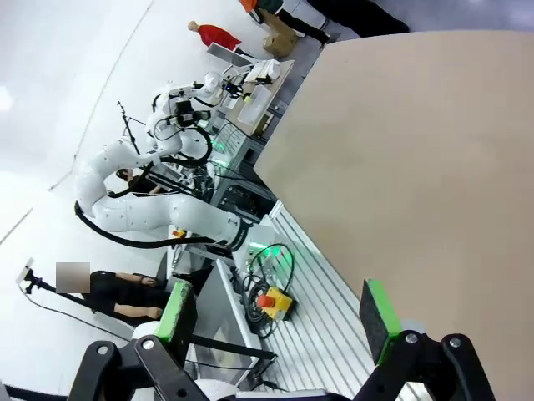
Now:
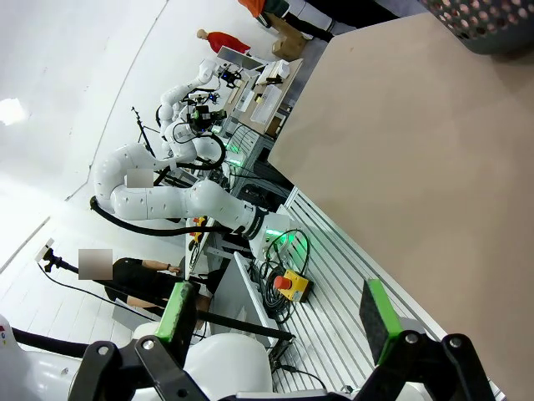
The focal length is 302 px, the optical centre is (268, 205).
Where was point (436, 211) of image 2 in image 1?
[428, 258]
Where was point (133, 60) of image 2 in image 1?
[121, 50]
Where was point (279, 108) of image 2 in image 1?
[267, 108]
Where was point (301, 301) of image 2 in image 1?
[284, 319]
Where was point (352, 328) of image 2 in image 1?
[333, 351]
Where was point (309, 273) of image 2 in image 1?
[293, 291]
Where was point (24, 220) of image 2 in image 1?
[7, 211]
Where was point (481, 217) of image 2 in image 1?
[472, 272]
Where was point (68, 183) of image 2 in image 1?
[51, 173]
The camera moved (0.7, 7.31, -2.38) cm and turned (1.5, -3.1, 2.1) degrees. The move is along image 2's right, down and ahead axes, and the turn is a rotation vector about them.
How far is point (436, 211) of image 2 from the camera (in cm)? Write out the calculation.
Same point in image 1: (428, 258)
Lens distortion: too large to triangulate
Estimated depth ≈ 42.5 cm
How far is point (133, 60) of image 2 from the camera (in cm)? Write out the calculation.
Same point in image 1: (121, 50)
Lens distortion: too large to triangulate
Estimated depth ≈ 378.0 cm
